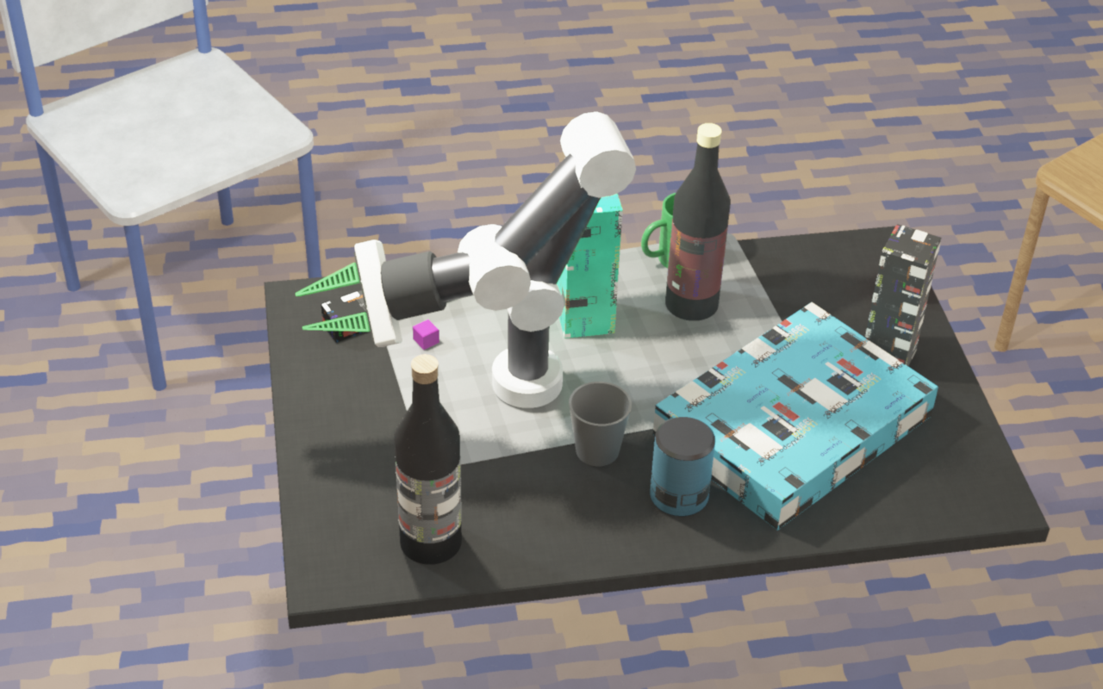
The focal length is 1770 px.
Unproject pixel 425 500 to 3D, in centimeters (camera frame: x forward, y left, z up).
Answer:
(206.4, 14.8, -18.3)

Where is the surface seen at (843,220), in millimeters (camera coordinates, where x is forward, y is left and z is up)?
(4048, -669, 285)

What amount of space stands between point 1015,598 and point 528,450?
4.427ft

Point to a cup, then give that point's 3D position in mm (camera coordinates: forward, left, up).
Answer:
(599, 421), at (2290, -62, -100)

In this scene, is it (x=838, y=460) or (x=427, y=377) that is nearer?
(x=427, y=377)

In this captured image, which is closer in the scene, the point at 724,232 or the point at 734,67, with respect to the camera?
the point at 724,232

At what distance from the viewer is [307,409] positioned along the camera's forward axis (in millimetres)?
2331

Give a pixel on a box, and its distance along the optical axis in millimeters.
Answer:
[800, 412], 2269 millimeters

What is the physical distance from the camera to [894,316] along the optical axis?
7.673ft

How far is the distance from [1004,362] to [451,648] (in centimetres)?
136.5

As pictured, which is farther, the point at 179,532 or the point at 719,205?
the point at 179,532

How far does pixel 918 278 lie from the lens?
2.282m

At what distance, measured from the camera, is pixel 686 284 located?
2432mm

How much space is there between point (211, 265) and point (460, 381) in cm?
164.5

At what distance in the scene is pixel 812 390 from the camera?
2299mm

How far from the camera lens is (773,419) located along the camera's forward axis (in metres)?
2.258

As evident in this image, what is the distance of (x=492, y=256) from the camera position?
6.885 feet

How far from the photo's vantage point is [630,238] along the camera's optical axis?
3983 millimetres

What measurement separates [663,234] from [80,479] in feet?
4.757
